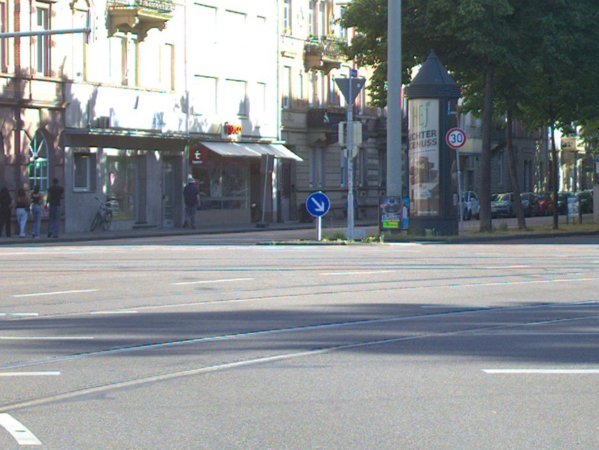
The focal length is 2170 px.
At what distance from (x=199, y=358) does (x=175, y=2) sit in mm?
64329

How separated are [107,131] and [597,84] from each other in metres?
17.6

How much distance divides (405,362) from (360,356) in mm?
644

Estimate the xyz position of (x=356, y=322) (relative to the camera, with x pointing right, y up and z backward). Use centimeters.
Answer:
(53, -90, -2023)

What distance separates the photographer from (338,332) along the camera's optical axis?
751 inches

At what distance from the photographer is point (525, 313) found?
69.7 ft

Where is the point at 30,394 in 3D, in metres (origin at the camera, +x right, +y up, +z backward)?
(-1.69, -1.06, -13.83)

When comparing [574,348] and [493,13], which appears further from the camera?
[493,13]

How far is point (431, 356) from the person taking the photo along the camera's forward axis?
1669 centimetres

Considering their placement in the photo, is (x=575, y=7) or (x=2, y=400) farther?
(x=575, y=7)

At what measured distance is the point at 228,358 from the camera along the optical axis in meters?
16.4

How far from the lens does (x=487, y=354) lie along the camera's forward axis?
16.9 metres

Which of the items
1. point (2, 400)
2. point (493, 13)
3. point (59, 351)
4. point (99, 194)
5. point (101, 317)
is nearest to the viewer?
point (2, 400)

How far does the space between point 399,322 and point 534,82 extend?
53183mm

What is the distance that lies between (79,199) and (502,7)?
15.1 meters

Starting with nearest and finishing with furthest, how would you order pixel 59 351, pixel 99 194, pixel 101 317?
pixel 59 351 < pixel 101 317 < pixel 99 194

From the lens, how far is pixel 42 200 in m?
69.4

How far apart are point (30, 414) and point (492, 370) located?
4.07m

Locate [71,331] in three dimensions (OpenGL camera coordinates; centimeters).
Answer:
(-198, -91, -1898)

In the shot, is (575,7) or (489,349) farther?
(575,7)

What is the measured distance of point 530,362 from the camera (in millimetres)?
16458

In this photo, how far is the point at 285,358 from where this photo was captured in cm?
1636

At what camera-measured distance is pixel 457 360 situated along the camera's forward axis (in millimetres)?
16307
